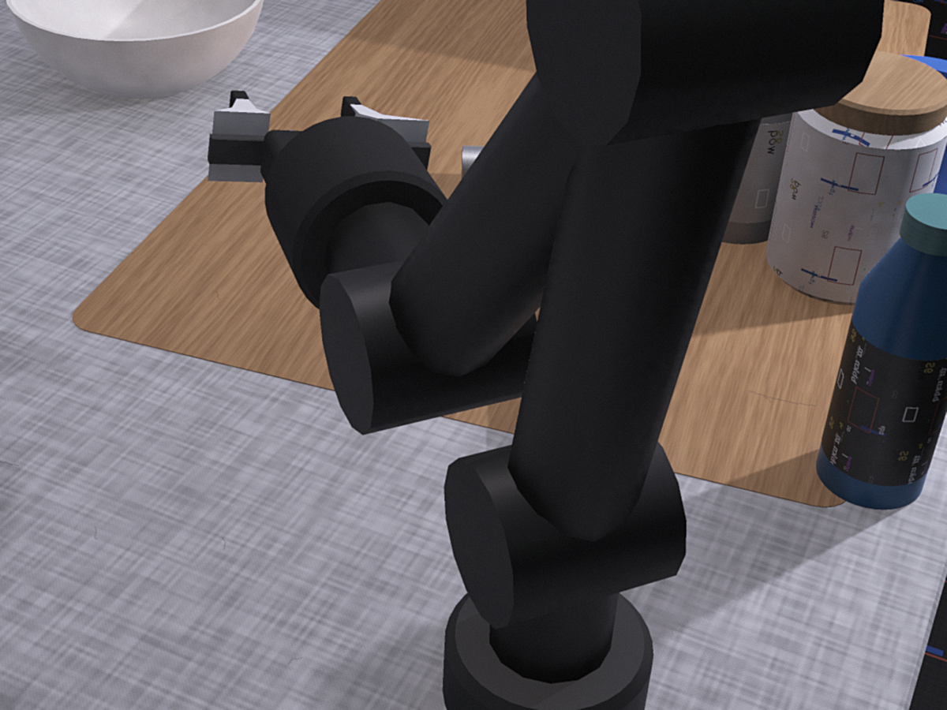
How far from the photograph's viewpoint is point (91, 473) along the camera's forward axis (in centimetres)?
66.2

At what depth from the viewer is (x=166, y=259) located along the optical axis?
0.81 m

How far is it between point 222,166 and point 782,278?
32.8cm

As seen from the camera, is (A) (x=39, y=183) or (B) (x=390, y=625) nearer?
(B) (x=390, y=625)

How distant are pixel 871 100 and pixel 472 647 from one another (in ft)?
1.23

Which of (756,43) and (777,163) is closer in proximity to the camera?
(756,43)

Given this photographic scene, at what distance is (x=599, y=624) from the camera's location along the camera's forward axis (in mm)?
518

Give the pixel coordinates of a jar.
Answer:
[856, 177]

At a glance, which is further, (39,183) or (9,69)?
(9,69)

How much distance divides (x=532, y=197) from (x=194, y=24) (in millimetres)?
688

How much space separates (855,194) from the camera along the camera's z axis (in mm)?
753

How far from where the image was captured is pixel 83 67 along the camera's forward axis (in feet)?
3.00

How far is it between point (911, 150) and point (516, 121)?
1.308 ft

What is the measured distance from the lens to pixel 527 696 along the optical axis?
0.52 meters

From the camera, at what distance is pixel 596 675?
1.746ft

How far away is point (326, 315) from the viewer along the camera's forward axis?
0.55m

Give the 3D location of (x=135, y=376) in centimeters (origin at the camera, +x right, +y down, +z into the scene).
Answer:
(-17.3, 1.1, 72.2)

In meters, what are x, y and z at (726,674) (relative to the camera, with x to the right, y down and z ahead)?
(0.104, 0.131, 0.581)
